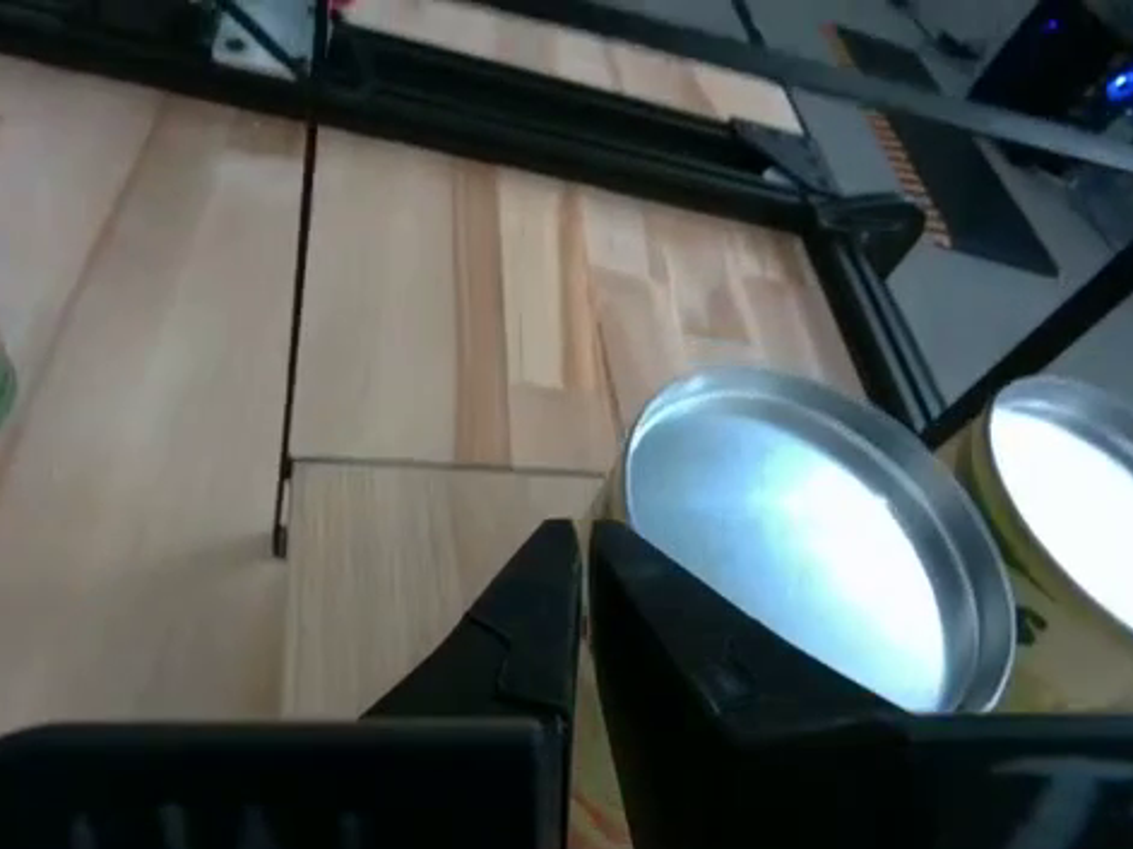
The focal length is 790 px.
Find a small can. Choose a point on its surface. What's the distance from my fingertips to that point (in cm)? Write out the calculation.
Where the fingertips would meet: at (595, 569), depth ≈ 10.9 cm
Small can: at (778, 484), depth ≈ 13.3 cm
Ahead = object depth - fingertip depth = 13.3 - 10.9 = 2.4 cm
Right of the fingertips ≈ 3.3 cm
Down from the fingertips ≈ -1.0 cm
Straight-line distance = √(ahead² + right² + down²) = √(2.4² + 3.3² + (-1.0)²) = 4.2 cm
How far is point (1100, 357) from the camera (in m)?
2.180
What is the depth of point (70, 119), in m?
0.339
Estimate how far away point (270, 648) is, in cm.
23.0
